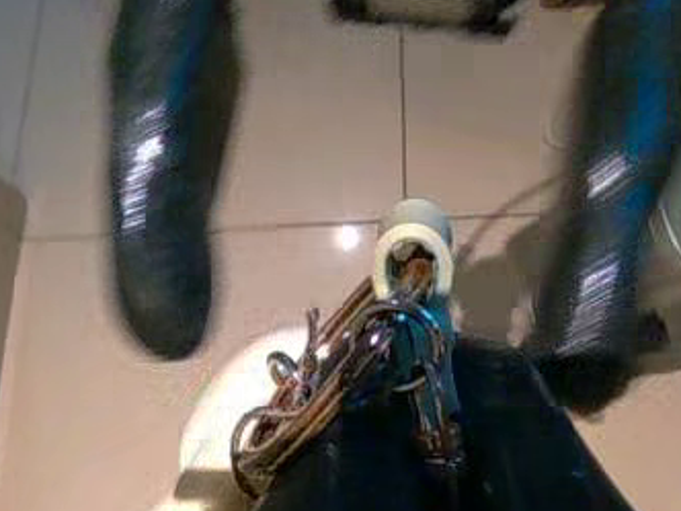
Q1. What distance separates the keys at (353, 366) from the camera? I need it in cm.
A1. about 7.9 cm

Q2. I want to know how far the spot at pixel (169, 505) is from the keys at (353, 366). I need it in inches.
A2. about 34.9 in

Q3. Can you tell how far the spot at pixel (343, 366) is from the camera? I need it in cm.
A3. about 8.0 cm

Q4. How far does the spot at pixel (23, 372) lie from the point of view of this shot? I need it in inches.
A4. about 38.5 in

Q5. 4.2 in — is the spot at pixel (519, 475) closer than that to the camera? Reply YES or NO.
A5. YES

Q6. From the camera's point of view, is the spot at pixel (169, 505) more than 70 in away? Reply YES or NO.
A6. NO

